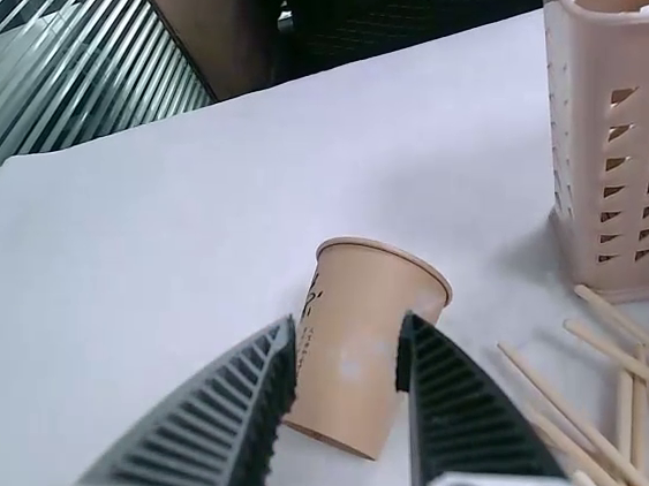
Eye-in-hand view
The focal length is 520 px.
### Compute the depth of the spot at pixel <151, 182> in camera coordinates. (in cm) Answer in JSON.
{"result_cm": 47.9}

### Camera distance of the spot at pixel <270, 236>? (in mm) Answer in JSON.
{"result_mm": 377}

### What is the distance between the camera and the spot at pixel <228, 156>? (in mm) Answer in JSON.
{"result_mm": 464}

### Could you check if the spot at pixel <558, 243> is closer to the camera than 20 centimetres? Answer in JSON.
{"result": false}

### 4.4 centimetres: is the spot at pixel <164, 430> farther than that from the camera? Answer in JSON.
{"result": true}

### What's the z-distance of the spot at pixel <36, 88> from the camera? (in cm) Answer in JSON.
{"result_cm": 73.6}

